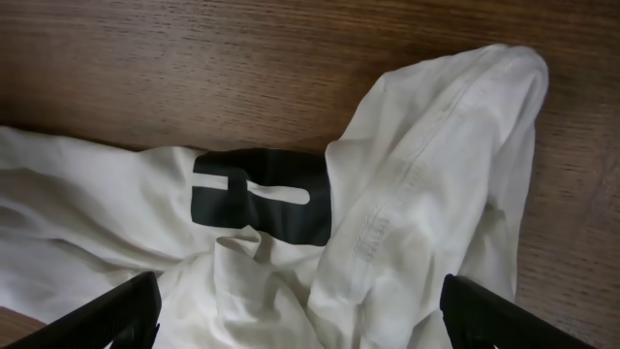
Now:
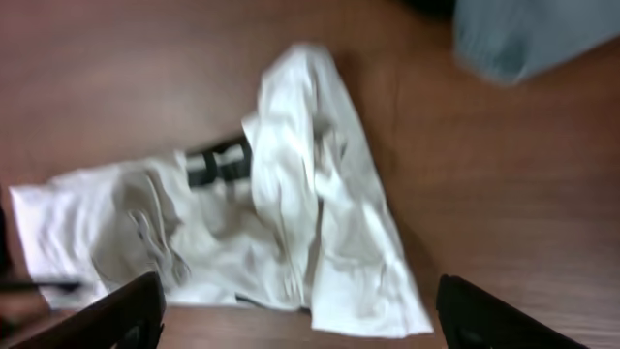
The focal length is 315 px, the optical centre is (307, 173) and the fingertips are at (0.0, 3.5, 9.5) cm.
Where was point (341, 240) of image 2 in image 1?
out of view
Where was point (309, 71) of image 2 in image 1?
[520, 105]
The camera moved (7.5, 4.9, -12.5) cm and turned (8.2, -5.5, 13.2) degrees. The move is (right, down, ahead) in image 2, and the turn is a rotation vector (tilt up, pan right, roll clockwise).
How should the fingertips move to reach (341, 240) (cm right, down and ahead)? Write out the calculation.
In image 1: out of view, so can't triangulate
Estimated depth ~ 24.6 cm
Right of the camera = (x - centre x) * depth / focal length = (341 - 307) * 24.6 / 315 = 2.7 cm
Down from the camera = (y - centre y) * depth / focal length = (240 - 173) * 24.6 / 315 = 5.2 cm
From the fingertips = (right, down, depth) - fingertips = (2.7, 5.2, 24.6) - (0.0, 3.5, 9.5) = (2.7, 1.7, 15.1) cm
Between the fingers? no
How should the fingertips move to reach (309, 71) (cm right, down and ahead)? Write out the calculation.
In image 1: (520, 105)
Lens distortion: small
Corrected for the turn = (520, 105) rotated by (-8.2, 5.5, -13.2) degrees = (542, 96)
Parallax in x = 542 - 309 = 233 px
Pixels from centre = 542 - 307 = 235 px
Depth = (focal length * move right - pixels from centre * move ahead) / parallax = (315 * 7.5 - 235 * (-12.5)) / 233 = (2362.5 - (-2937.5)) / 233 = 5300 / 233 = 22.7 cm
Right of the camera = (x - centre x) * depth / focal length = (309 - 307) * 22.7 / 315 = 0.1 cm
Down from the camera = (y - centre y) * depth / focal length = (71 - 173) * 22.7 / 315 = -7.4 cm
From the fingertips = (right, down, depth) - fingertips = (0.1, -7.4, 22.7) - (0.0, 3.5, 9.5) = (0.1, -10.9, 13.2) cm
Between the fingers? no
